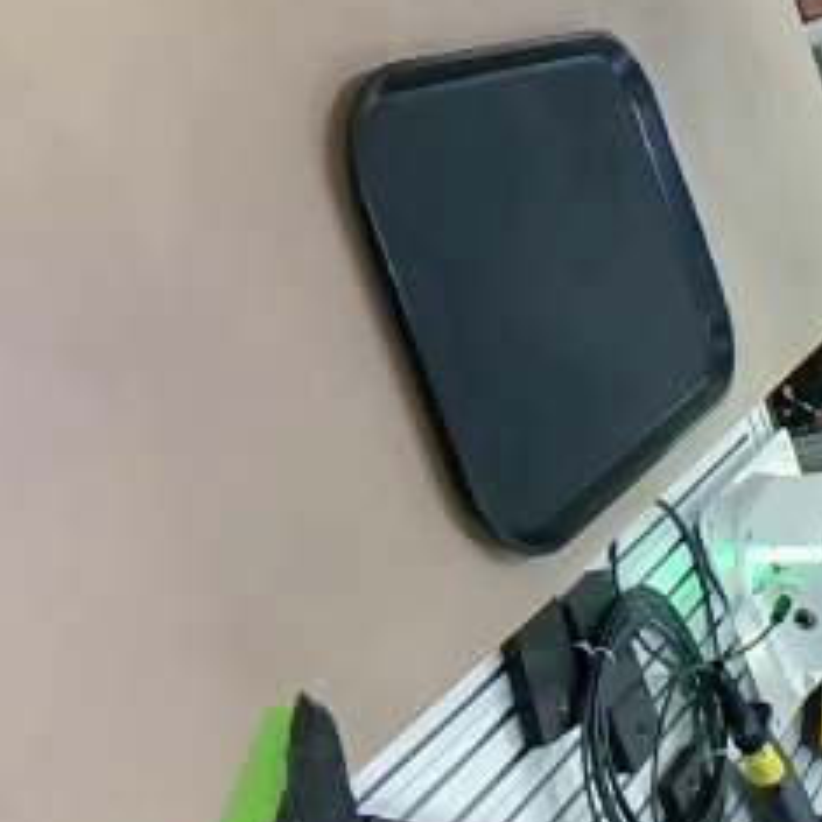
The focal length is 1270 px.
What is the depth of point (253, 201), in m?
0.54
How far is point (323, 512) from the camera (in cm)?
53.9
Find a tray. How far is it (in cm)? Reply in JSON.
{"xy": [540, 285], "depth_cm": 71.8}
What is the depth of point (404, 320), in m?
0.60
